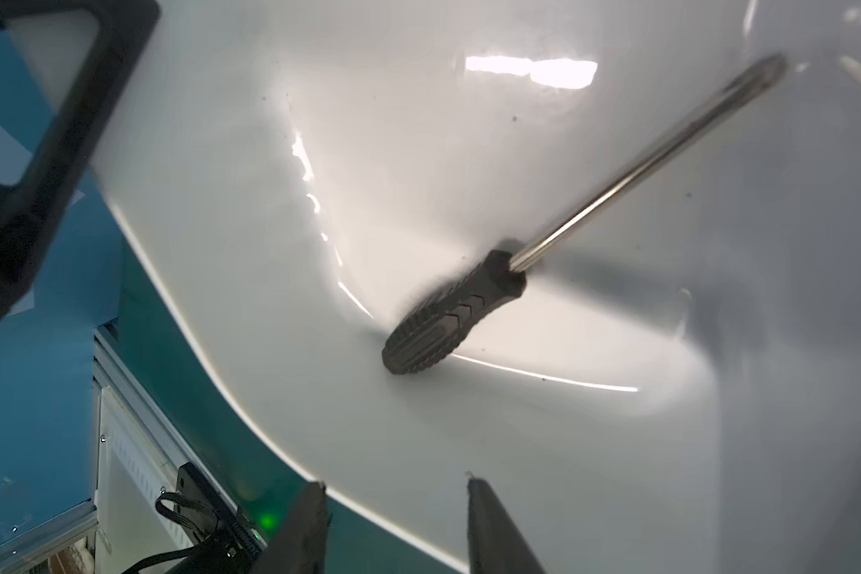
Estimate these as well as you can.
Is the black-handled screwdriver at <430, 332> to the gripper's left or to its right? Right!
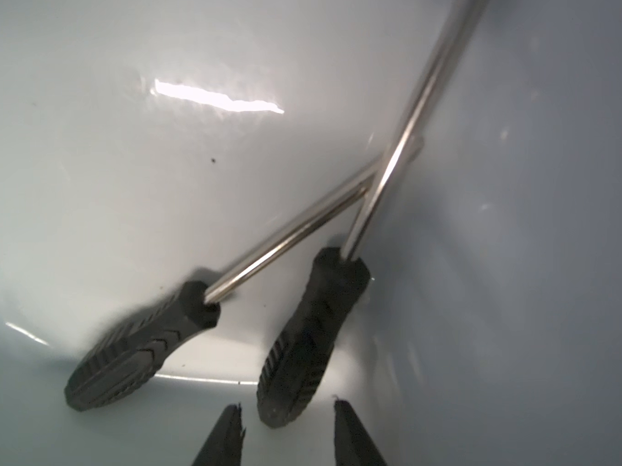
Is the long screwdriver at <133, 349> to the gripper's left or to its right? Left!
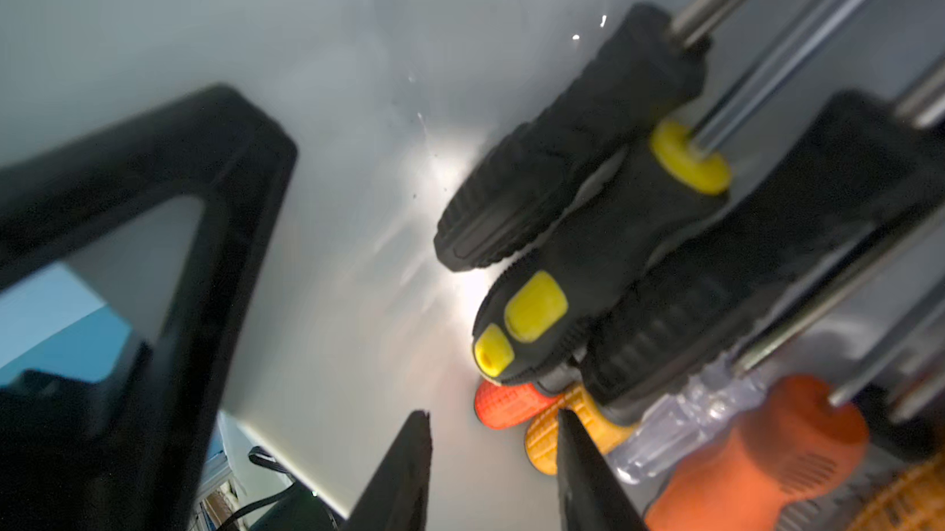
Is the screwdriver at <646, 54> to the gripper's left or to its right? Right!
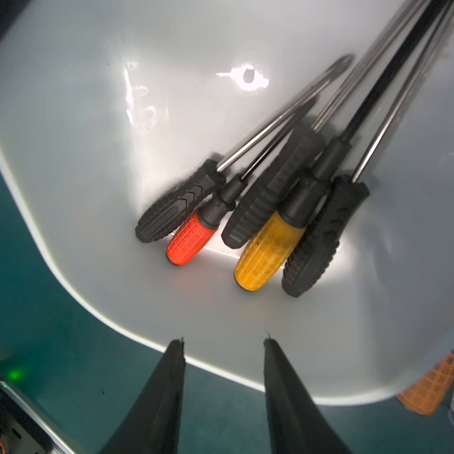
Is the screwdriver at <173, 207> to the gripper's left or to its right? Left!
